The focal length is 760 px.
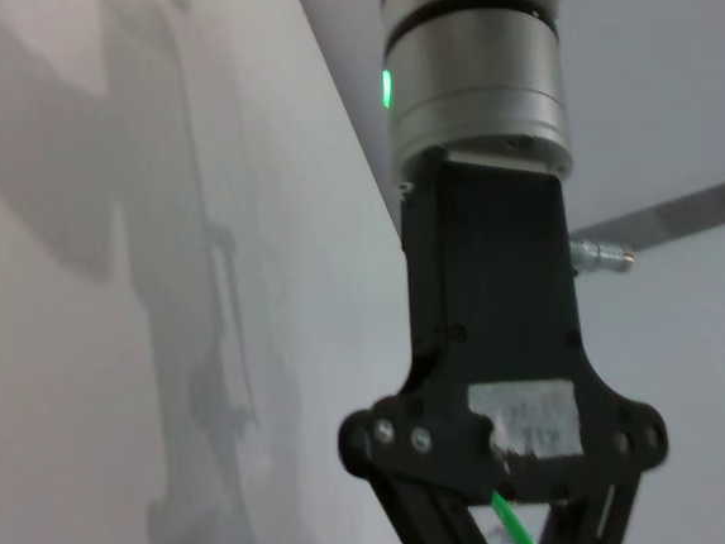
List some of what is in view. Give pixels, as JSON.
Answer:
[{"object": "green strip", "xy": [520, 535]}]

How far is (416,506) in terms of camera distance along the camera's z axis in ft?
0.520

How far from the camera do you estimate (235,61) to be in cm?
33.9

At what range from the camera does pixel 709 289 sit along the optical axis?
675 mm

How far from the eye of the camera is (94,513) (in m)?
0.151

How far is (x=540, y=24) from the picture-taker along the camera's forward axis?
0.194 metres

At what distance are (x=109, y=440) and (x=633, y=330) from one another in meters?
0.590

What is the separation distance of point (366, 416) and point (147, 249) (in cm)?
8.0

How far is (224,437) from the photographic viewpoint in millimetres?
213

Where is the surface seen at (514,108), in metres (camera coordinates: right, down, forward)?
(0.036, -0.039, 0.181)

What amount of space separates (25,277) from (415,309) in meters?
0.085

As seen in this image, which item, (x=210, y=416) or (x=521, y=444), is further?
(x=210, y=416)

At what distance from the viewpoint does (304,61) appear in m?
0.496

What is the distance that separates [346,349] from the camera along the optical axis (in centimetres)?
36.8

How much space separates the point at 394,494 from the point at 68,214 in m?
0.094

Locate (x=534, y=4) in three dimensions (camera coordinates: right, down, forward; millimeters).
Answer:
(44, -68, 193)

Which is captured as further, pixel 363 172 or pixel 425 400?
pixel 363 172

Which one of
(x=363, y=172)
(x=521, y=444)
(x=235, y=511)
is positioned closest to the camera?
(x=521, y=444)
